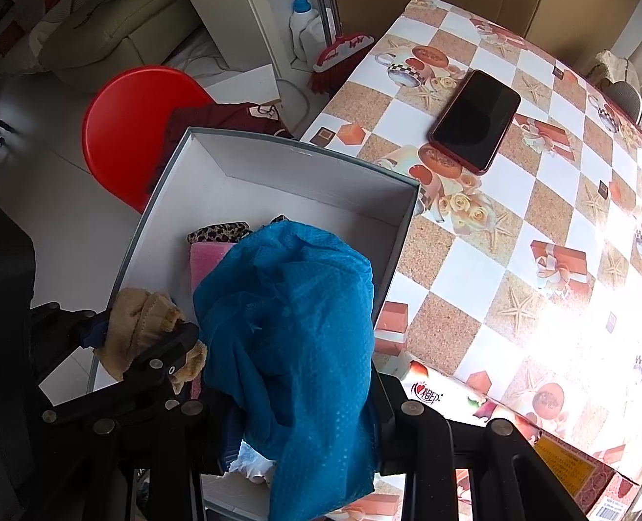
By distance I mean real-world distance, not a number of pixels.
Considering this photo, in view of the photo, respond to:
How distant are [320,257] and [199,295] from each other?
4.7 cm

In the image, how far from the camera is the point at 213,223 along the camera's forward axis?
31.6cm

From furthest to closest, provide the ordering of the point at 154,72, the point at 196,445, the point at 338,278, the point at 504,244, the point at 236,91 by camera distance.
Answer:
the point at 236,91, the point at 154,72, the point at 504,244, the point at 338,278, the point at 196,445

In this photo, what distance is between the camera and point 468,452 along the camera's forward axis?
0.07 meters

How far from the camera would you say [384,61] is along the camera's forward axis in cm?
33.6

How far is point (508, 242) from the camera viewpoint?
0.28 m

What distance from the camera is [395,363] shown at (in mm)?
259

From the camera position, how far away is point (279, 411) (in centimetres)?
8.0

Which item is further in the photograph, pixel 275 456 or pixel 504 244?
pixel 504 244

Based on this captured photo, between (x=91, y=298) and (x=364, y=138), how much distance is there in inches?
46.83

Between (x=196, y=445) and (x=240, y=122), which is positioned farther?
(x=240, y=122)

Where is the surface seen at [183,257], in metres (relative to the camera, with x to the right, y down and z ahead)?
(-0.145, -0.005, 0.298)

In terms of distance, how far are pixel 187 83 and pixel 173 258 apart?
18.94 inches

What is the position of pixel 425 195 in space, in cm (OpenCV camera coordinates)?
(10.9, -6.8, 29.8)

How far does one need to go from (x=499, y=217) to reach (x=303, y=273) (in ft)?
0.93

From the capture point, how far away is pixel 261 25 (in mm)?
749

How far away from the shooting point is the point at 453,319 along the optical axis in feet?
0.90

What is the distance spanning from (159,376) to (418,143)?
12.86 inches

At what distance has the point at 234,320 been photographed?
0.297ft

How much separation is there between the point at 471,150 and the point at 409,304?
7.29 inches

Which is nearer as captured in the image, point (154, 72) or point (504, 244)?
point (504, 244)

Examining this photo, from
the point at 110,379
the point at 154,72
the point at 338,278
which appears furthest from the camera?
the point at 154,72

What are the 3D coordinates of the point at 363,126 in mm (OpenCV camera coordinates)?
(50, -154, 321)
